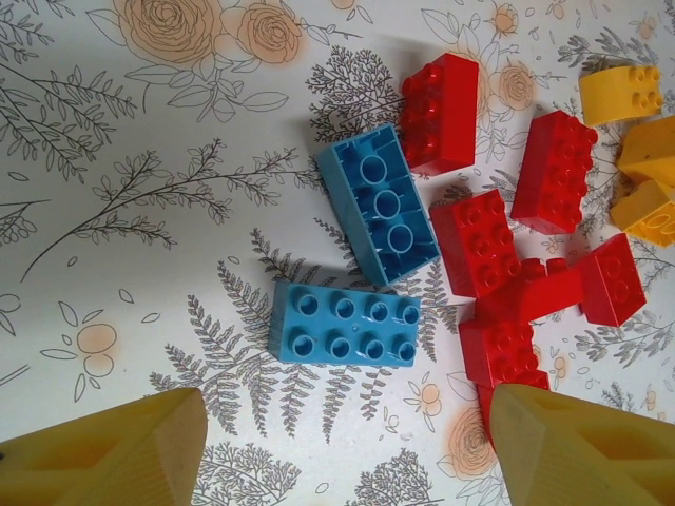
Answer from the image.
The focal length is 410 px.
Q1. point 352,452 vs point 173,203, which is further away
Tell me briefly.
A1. Point 352,452, by depth.

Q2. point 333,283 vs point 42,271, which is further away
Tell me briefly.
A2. Point 333,283, by depth.

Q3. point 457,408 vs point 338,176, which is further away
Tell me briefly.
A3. Point 457,408, by depth.

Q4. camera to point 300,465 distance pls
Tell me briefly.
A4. Depth: 184 millimetres.

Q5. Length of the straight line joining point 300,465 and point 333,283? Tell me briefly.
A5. That's roughly 83 millimetres.

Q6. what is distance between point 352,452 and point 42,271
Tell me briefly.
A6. Somewhere around 151 millimetres.

